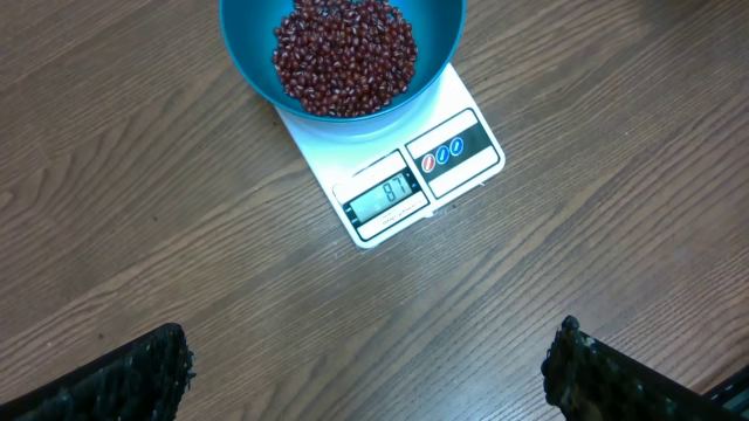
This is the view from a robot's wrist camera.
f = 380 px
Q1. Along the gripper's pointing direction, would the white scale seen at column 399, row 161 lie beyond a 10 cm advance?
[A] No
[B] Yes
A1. B

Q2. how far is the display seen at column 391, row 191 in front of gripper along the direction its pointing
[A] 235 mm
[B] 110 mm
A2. A

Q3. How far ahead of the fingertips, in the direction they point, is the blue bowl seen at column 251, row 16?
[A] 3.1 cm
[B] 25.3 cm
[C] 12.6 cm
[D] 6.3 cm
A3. B

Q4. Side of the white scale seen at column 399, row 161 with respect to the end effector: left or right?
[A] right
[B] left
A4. A

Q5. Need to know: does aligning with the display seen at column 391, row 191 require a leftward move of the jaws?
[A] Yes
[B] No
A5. B

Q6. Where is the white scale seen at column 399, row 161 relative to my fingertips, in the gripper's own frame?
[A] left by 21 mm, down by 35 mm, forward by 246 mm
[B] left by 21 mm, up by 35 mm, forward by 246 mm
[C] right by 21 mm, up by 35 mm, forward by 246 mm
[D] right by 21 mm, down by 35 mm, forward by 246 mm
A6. D

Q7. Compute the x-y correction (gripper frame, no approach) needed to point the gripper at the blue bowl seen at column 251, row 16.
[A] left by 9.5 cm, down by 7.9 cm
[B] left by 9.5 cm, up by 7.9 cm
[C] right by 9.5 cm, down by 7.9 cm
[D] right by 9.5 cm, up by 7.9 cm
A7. B

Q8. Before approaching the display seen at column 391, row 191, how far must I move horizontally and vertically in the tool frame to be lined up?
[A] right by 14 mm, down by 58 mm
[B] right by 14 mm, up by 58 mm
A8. A

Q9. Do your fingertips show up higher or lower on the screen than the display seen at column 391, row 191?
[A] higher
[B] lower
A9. B

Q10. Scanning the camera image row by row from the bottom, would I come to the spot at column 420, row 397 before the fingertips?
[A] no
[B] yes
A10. B

